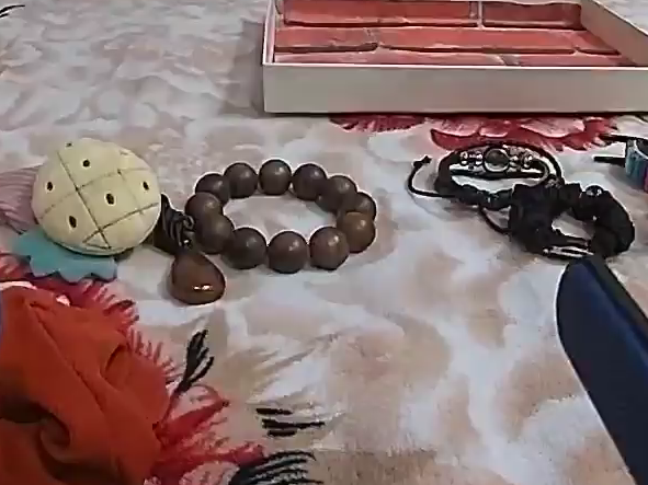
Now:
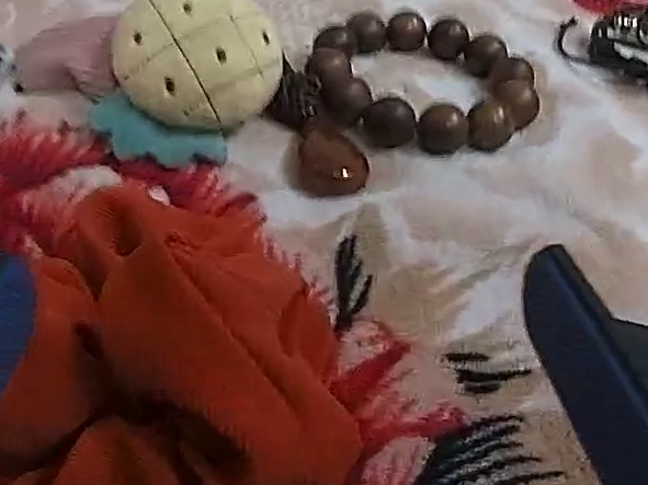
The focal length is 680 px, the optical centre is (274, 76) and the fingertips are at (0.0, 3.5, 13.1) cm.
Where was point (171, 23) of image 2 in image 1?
[74, 175]
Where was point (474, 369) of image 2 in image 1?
[278, 420]
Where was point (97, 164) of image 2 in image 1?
[19, 279]
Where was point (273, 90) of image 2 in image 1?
[152, 225]
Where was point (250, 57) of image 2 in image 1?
[132, 201]
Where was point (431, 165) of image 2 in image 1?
[277, 281]
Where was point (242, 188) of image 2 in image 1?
[124, 297]
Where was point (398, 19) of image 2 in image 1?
[267, 167]
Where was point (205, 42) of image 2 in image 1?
[98, 189]
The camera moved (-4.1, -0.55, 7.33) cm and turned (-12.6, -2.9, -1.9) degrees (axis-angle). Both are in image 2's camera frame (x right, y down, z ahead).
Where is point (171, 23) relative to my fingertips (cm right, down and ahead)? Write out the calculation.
Same point in image 1: (74, 175)
Lens distortion: too large to triangulate
Estimated depth ~ 23.4 cm
Right of the camera = (x - centre x) * depth / focal length = (171 - 274) * 23.4 / 680 = -3.5 cm
Down from the camera = (y - centre y) * depth / focal length = (23 - 76) * 23.4 / 680 = -1.8 cm
Offset = (right, down, depth) - fingertips = (-3.5, -1.8, 23.4) - (0.0, 3.5, 13.1) = (-3.5, -5.3, 10.3) cm
Would the fingertips close on that exact spot? no
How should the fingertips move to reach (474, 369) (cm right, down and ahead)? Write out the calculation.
Same point in image 1: (278, 420)
Lens distortion: too large to triangulate
Estimated depth ~ 15.4 cm
Right of the camera ~ 5.0 cm
Down from the camera ~ 7.4 cm
Offset = (right, down, depth) - fingertips = (5.0, 7.4, 15.4) - (0.0, 3.5, 13.1) = (5.0, 3.9, 2.3) cm
Would the fingertips close on that exact spot? no
